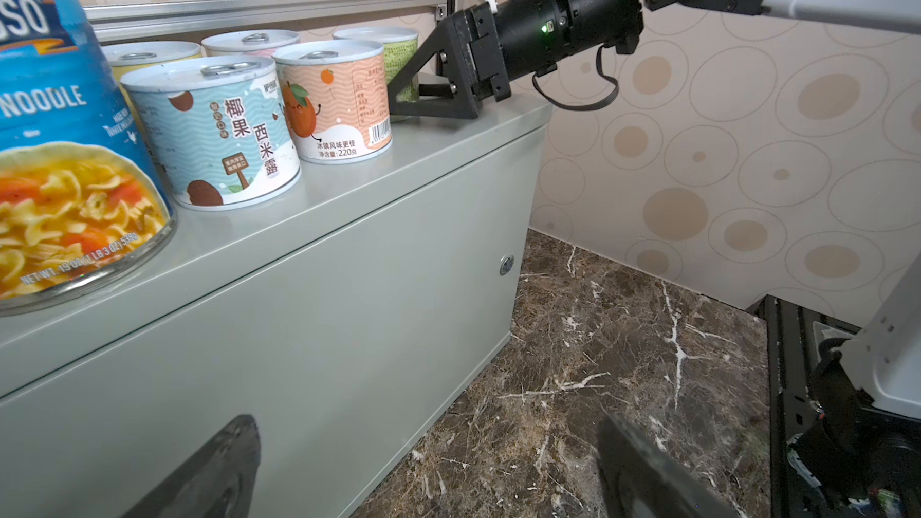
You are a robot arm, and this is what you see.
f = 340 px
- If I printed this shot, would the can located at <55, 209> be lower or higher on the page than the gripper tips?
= Higher
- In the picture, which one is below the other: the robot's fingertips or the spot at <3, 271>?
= The robot's fingertips
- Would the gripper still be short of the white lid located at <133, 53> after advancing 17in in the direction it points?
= No
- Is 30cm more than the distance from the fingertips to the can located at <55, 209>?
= Yes
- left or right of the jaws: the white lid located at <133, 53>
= left
